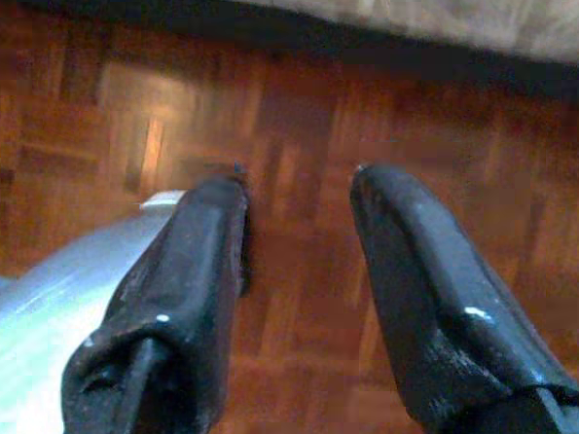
In this picture, how far from the camera is pixel (328, 328)? Roughly is fine.
Answer:
~0.72 m
In this picture, how far from the camera is pixel (465, 182)? Roughly is fine.
Answer:
~0.70 m
In this picture, how far from the camera is pixel (4, 221)? Roughly is fine.
Answer:
~0.67 m
In this picture, how far from the camera is pixel (460, 192)? Roughly is fine.
Answer:
~0.70 m
In this picture, how far from the camera is pixel (84, 130)? Roughly is fine.
Answer:
~0.65 m
In this picture, how far from the camera is pixel (425, 213)? Roughly is fine.
Answer:
~0.07 m
